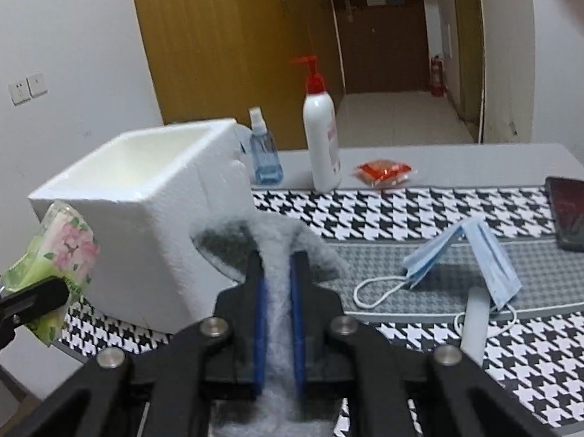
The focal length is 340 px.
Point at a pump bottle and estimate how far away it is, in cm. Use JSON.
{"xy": [321, 141], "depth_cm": 47.8}
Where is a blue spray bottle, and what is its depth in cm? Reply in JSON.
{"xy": [264, 152], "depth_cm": 55.4}
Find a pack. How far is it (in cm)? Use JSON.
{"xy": [56, 251], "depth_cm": 16.4}
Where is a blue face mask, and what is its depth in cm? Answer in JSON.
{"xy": [497, 267], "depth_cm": 25.6}
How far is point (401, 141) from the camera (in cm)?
249.3
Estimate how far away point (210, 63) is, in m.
1.595
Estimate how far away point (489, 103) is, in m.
1.771
